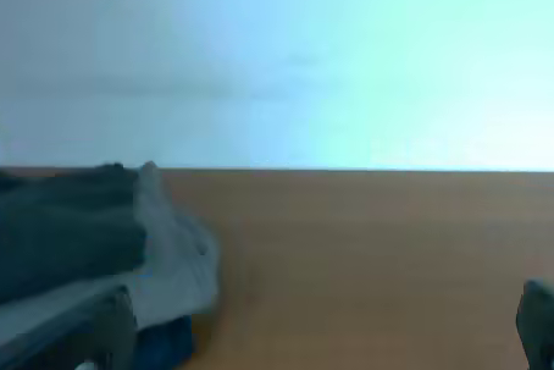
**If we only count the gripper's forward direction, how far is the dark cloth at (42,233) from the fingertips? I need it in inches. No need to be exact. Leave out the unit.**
6

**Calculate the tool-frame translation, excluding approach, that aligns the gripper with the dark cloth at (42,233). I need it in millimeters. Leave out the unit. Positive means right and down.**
-201, 93

